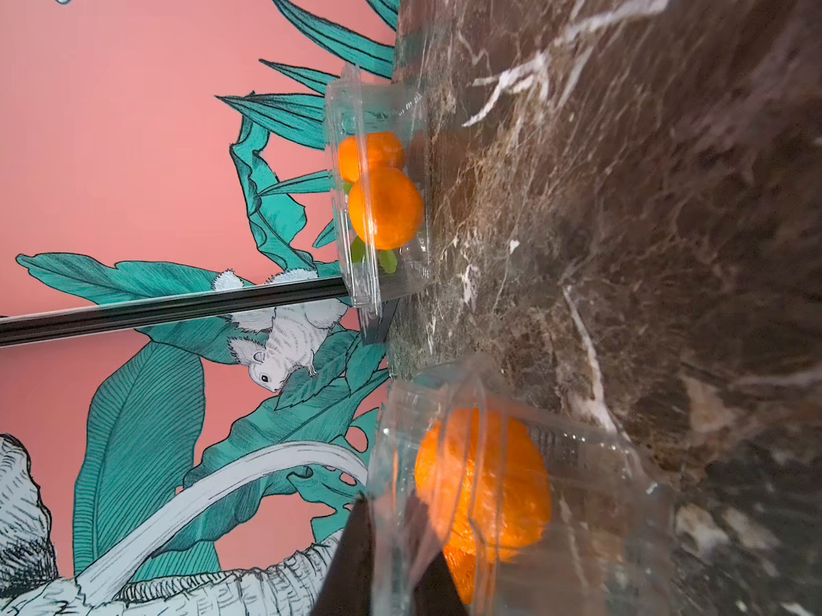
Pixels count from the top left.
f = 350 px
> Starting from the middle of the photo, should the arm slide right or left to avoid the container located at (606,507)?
left
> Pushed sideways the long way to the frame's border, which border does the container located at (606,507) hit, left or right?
left
